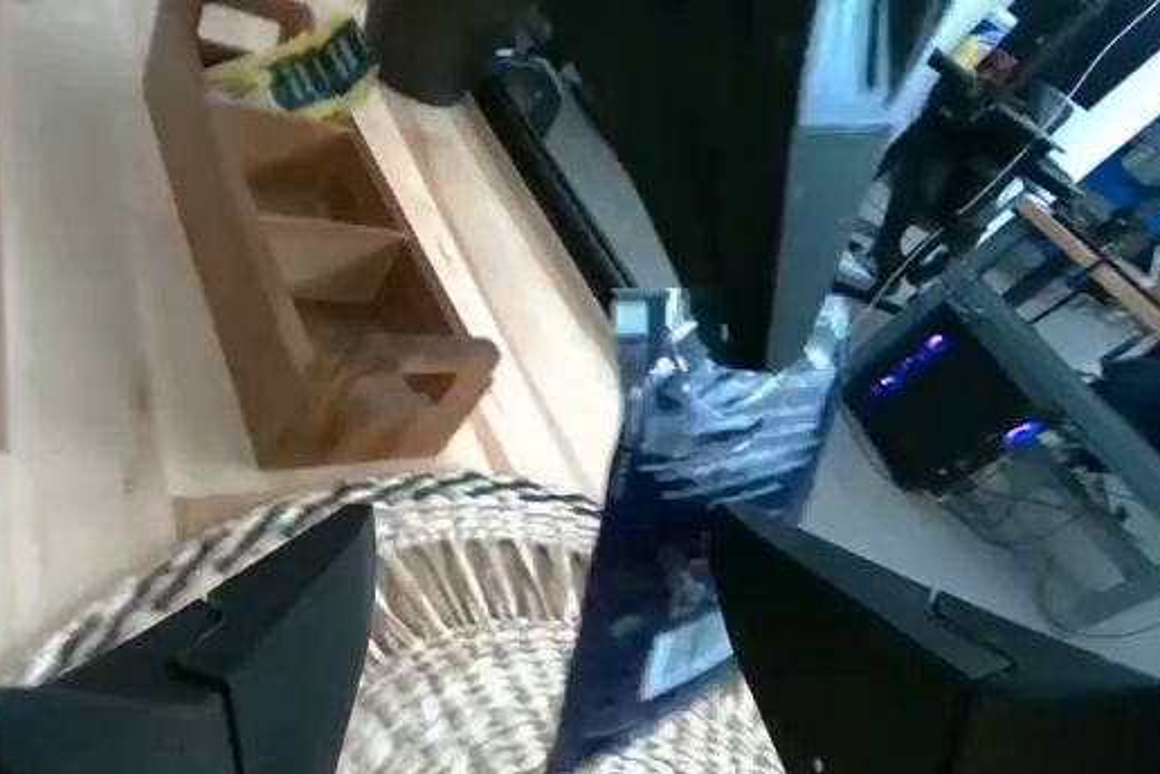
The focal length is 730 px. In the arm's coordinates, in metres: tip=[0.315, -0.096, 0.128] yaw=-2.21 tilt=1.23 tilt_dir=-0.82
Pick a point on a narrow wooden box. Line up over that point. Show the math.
Narrow wooden box: at (363, 370)
Going straight down, the gripper lands at: (559, 528)
Error right in the picture ≈ -0.017 m
Error up in the picture ≈ 0.117 m
Picture right, in the arm's axes = (cos(yaw), sin(yaw)) = (cos(-2.21), sin(-2.21)) = (-0.597, -0.803)
Picture up, in the arm's axes = (-sin(yaw), cos(yaw)) = (0.803, -0.597)
Move = error right × picture right + error up × picture up = -0.017 × (-0.597, -0.803) + 0.117 × (0.803, -0.597) = (0.104, -0.056) m
Target = tip + move = (0.315, -0.096) + (0.104, -0.056) = (0.419, -0.152) m
Length of the move = √(0.104² + (-0.056)²) = 0.118 m
Lined up before moving (within 0.02 m)? 0.118 ≥ 0.02, so no
